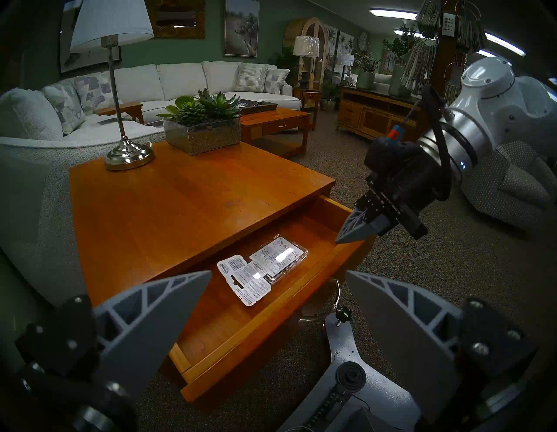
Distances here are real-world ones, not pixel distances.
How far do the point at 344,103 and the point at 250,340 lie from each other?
3586 mm

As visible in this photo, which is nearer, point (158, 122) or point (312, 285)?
point (312, 285)

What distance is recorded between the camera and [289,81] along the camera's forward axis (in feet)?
11.154

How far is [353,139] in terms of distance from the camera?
10.015 ft

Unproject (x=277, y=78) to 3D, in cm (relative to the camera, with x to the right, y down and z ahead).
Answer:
(-0.8, -209.3, 301.7)

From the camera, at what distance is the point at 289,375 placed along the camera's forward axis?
2.256 feet

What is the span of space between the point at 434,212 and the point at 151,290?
2.011 metres

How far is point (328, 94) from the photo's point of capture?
457.7 centimetres

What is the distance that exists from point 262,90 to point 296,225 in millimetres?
3183

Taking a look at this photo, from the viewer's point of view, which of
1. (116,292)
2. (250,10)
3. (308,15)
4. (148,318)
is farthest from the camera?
(308,15)

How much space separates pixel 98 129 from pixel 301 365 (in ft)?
6.249

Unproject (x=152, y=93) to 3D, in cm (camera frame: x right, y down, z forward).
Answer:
(-152.7, -150.3, 229.9)

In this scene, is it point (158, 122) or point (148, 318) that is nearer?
point (148, 318)

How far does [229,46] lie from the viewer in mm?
2944

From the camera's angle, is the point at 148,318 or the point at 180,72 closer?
the point at 148,318

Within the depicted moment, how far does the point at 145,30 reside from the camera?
0.444 metres

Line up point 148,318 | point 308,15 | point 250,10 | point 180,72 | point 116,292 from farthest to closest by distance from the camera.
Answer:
point 308,15 → point 250,10 → point 180,72 → point 116,292 → point 148,318

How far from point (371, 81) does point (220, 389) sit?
368.4cm

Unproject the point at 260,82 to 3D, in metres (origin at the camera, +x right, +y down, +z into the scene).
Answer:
(-0.266, -2.015, 3.008)

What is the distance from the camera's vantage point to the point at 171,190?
0.468 metres

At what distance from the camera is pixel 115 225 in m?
0.360

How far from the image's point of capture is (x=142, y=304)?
7.0cm

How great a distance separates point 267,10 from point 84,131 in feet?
11.717
